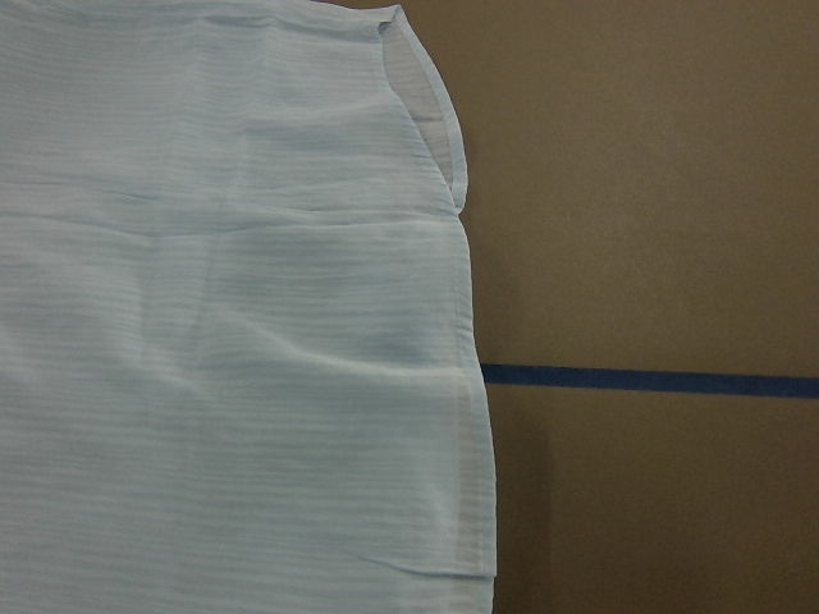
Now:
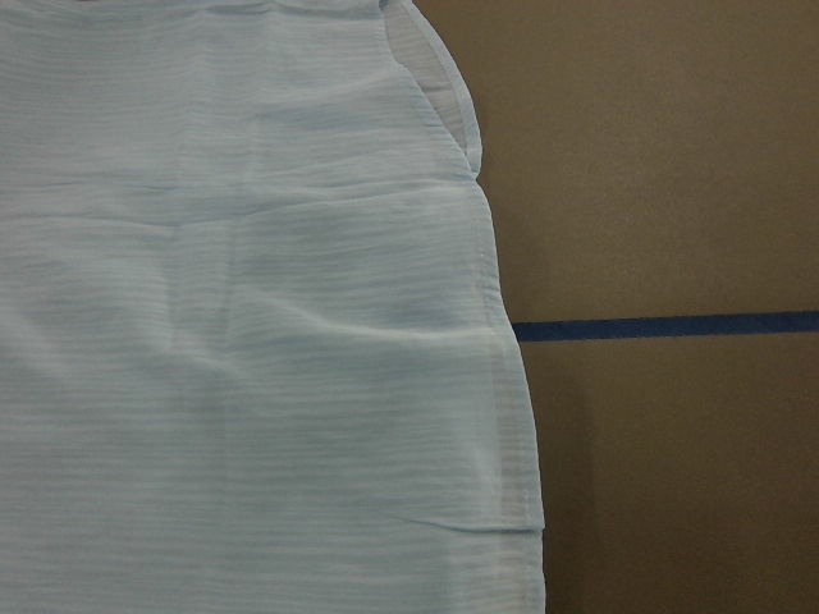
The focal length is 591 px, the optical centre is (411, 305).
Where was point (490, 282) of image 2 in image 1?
[464, 322]
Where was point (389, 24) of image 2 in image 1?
[387, 50]
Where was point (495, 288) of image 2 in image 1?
[468, 328]
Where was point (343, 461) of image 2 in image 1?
[302, 492]
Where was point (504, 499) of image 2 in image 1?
[459, 544]
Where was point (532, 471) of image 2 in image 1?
[489, 517]
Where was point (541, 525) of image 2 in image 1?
[494, 572]
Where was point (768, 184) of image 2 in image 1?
[745, 245]
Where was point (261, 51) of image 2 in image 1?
[256, 65]
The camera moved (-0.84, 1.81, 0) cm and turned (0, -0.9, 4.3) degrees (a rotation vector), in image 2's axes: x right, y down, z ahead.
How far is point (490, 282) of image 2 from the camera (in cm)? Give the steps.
In image 1: (464, 322)
Lens distortion: small
Corrected for the turn = (464, 322) rotated by (0, 0.9, -4.3) degrees = (474, 318)
Shift in y = 318 − 282 = 36 px
Pixels from centre = 318 − 305 = 13 px
Depth = (focal length × move down − pixels from centre × move ahead) / shift = (591 × 1.81 − 13 × 0) / 36 = (1069.71 − 0) / 36 = 1069.71 / 36 = 29.7 cm
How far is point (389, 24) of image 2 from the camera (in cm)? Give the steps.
In image 1: (387, 50)
Lens distortion: small
Corrected for the turn = (387, 50) rotated by (0, 0.9, -4.3) degrees = (377, 52)
Shift in y = 52 − 24 = 28 px
Pixels from centre = 52 − 305 = -253 px
Depth = (focal length × move down − pixels from centre × move ahead) / shift = (591 × 1.81 − (-253) × 0) / 28 = (1069.71 − 0) / 28 = 1069.71 / 28 = 38.2 cm
